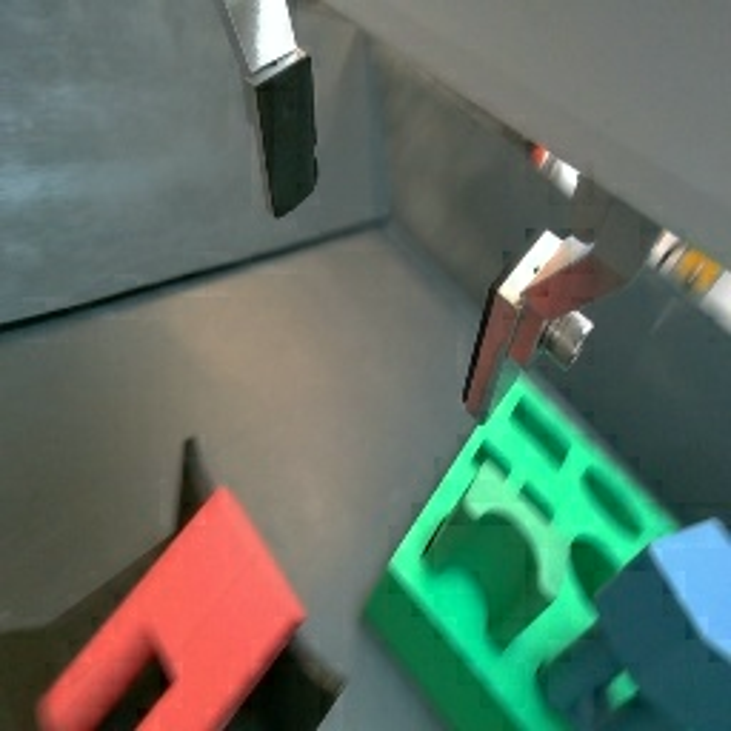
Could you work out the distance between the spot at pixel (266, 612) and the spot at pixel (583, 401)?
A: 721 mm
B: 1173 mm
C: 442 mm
C
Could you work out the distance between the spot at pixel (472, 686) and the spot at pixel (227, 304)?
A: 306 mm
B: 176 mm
A
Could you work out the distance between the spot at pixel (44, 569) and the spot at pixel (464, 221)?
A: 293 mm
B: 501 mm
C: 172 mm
B
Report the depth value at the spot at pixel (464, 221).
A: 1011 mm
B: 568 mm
B
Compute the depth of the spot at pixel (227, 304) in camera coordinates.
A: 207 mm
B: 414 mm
B
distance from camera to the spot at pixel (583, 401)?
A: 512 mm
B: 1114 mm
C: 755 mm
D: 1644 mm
A
